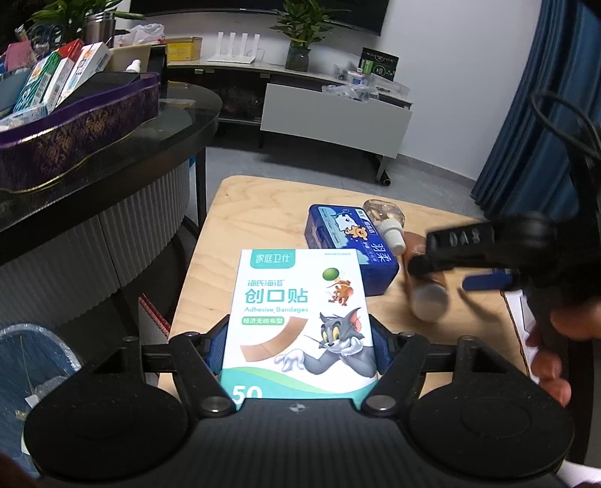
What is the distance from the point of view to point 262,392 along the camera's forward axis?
0.339 ft

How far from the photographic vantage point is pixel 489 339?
211mm

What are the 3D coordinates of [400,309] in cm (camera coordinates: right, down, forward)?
(8.5, 4.5, 22.2)

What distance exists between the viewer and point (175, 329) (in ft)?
0.558

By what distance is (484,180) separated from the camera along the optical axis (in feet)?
4.653

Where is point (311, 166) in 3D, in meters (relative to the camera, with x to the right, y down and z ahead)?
(0.058, -0.428, 1.294)

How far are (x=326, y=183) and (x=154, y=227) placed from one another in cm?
93.8

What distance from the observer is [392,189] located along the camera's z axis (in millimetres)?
1312

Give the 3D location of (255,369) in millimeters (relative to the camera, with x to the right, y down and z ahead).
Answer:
(-18, 47, 110)

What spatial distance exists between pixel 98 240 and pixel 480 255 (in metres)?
0.371

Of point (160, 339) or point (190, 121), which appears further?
point (160, 339)

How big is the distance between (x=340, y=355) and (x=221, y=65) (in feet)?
4.150

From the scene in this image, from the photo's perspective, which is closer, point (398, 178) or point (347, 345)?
point (347, 345)

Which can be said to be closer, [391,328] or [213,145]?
[391,328]

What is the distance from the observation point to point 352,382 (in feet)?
0.350

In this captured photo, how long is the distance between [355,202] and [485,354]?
0.931ft

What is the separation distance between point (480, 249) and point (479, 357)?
7.8 cm

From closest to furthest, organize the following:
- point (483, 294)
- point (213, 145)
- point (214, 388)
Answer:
point (214, 388)
point (483, 294)
point (213, 145)

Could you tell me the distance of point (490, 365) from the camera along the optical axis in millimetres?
72

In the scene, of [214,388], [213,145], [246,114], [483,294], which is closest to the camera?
[214,388]

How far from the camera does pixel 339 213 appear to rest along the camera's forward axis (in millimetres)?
253

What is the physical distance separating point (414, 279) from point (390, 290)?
3.8 cm

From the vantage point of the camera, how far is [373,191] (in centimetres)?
125.1
